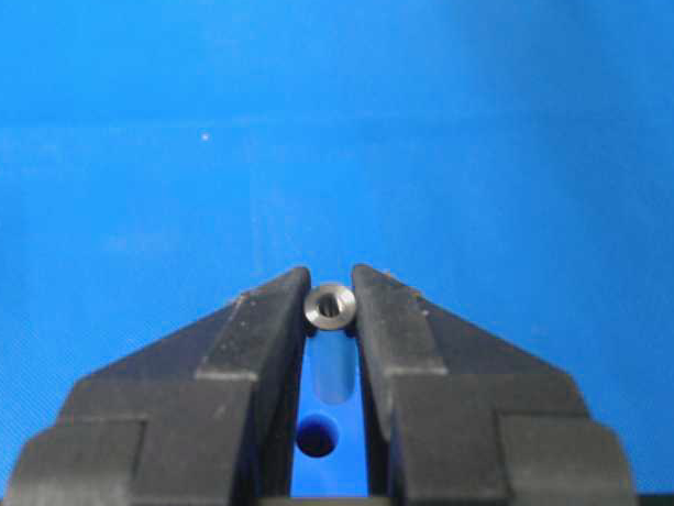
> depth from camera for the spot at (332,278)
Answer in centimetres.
approx. 29.6 centimetres
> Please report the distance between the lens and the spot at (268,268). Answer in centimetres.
approx. 29.5 centimetres
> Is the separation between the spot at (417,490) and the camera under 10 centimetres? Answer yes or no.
yes
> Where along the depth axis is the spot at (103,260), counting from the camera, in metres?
approx. 0.290 metres
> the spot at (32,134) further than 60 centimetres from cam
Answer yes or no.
no
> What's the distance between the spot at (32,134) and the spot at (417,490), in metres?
approx. 0.301 metres
